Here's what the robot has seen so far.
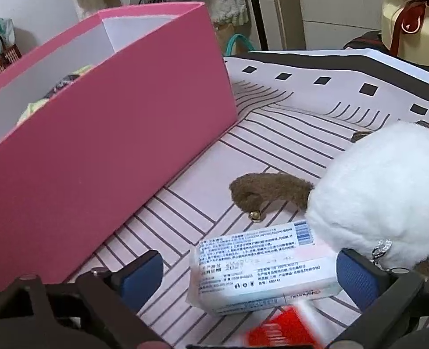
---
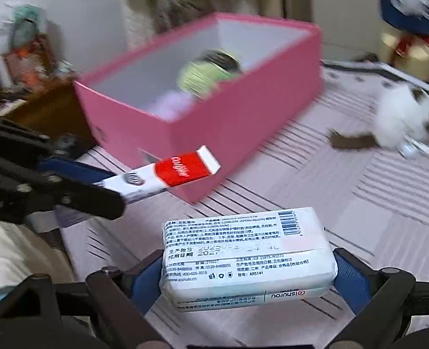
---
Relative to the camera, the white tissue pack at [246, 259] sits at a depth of 13 cm.
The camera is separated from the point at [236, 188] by 36 cm.
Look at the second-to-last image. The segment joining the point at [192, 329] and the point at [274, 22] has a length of 113 cm.
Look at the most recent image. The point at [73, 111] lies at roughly 125 cm from the camera.
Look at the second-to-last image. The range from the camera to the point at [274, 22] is 108 cm.
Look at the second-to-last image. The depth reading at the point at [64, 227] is 20 cm.
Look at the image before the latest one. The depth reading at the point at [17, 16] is 115 cm.
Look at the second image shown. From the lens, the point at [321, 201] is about 33 cm away.
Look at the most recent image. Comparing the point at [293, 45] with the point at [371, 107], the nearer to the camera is the point at [293, 45].
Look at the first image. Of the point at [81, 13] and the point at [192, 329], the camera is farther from the point at [81, 13].
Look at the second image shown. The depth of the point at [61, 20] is 136 cm.
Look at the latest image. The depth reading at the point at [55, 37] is 138 cm.
